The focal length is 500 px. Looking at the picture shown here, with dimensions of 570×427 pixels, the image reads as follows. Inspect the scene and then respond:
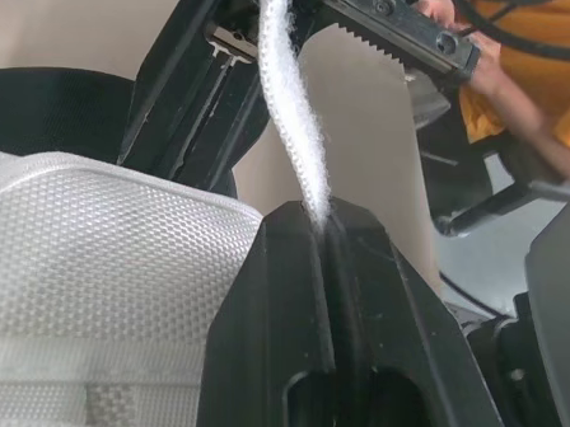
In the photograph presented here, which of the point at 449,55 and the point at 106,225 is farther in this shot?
the point at 449,55

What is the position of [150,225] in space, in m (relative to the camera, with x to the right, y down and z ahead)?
(-0.026, 0.002, 0.095)

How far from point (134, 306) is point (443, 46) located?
10.0 cm

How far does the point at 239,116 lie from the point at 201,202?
0.030m

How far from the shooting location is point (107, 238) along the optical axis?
0.297 feet

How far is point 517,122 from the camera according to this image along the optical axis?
915mm

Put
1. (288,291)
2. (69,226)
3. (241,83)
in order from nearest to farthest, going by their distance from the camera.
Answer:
(288,291) < (69,226) < (241,83)

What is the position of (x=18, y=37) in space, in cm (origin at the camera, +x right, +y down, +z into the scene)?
(-9.7, -6.4, 17.6)

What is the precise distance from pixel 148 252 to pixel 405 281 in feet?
0.156

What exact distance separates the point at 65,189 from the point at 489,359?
28.1 cm

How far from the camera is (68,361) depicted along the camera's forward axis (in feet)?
0.249

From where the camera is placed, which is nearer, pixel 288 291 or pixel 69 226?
pixel 288 291

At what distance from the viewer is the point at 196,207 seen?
0.336ft

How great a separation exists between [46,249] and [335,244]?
0.163 ft

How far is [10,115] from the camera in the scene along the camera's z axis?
0.146 meters

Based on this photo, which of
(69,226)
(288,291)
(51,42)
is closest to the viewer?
(288,291)

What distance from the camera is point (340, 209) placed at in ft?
0.279

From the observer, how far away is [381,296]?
2.54 inches

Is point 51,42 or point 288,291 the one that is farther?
point 51,42

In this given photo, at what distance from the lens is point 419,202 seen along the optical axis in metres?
0.256

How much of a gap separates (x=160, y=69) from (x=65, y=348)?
0.223ft

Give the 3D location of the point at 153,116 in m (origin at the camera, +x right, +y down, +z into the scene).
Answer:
(-0.030, -0.023, 0.115)

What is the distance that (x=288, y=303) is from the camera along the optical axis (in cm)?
6.2
